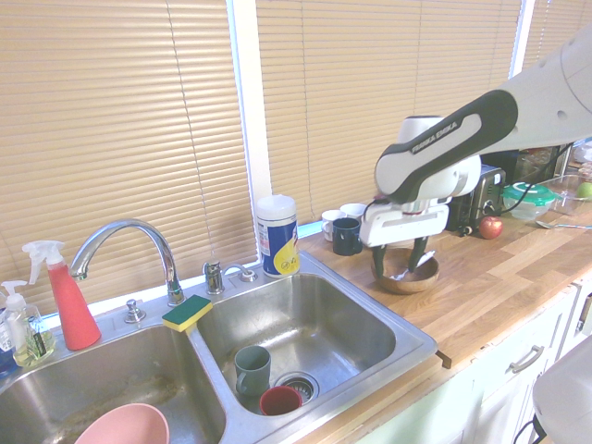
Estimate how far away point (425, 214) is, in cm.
76.3
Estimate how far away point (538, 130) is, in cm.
41.4
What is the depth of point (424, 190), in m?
0.58
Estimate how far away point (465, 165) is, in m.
0.59
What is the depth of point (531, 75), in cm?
41.2
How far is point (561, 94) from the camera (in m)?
0.38
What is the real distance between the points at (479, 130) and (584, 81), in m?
0.11
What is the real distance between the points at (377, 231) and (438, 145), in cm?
26.8
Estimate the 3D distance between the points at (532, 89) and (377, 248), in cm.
43.2
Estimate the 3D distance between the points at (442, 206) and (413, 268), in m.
0.16
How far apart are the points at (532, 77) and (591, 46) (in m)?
0.06
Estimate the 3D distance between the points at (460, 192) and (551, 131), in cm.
21.5
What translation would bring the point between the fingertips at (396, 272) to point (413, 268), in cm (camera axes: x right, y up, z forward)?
4.0, 0.8, 0.5
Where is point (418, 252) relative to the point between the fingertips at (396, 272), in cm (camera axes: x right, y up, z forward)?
4.5, 4.6, -1.7
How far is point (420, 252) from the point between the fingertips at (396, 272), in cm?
6.9
